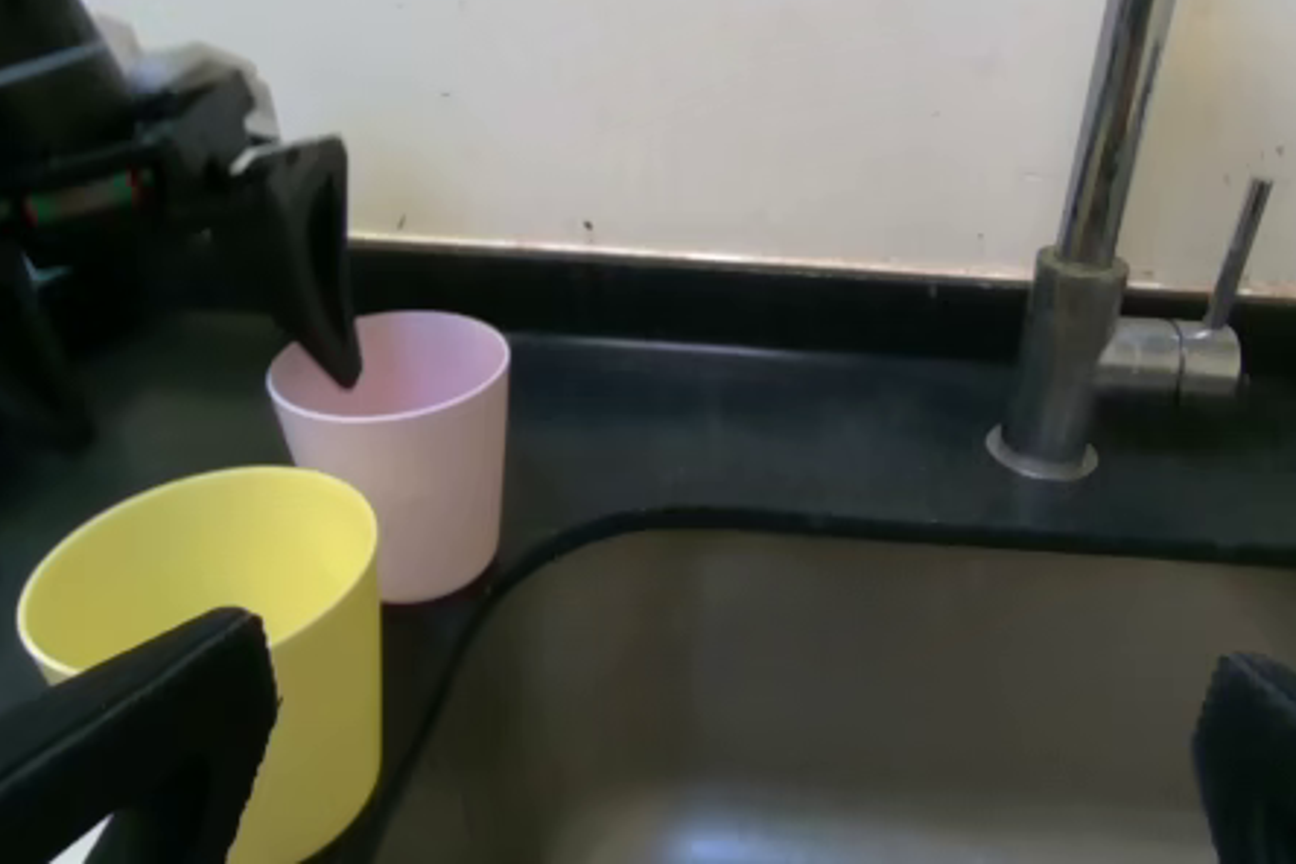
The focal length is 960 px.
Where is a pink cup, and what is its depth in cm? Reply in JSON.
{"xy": [404, 436], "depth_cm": 28.9}
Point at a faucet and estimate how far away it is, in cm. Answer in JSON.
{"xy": [1093, 351], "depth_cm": 39.4}
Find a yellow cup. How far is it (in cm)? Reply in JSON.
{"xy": [249, 538], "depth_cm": 26.2}
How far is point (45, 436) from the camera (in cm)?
30.3
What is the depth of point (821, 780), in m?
0.447
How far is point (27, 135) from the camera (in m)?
0.242
